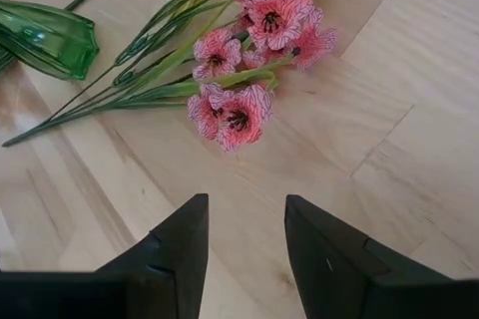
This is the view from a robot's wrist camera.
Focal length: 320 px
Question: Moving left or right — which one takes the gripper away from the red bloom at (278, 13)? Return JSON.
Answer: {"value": "left"}

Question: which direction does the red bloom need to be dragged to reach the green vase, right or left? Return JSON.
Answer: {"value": "left"}

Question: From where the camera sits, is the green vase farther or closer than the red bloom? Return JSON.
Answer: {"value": "farther"}

